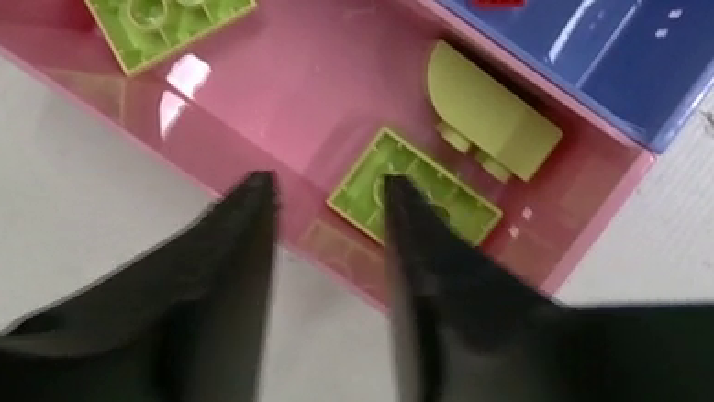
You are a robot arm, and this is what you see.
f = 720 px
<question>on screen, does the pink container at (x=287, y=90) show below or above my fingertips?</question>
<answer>The pink container at (x=287, y=90) appears above the fingertips in the 2D image.</answer>
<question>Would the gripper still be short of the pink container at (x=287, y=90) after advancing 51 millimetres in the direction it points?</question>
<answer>yes</answer>
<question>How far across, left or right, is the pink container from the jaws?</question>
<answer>It comes to 16 millimetres left.</answer>
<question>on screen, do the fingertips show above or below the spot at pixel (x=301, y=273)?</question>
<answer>The fingertips appear above the spot at pixel (x=301, y=273) in the photo.</answer>
